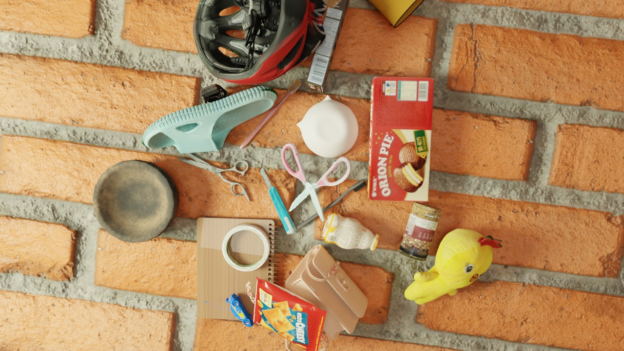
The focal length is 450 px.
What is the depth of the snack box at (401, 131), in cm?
86.6
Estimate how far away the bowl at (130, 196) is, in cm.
89.1
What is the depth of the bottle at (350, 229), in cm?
88.4
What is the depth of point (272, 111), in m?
0.888
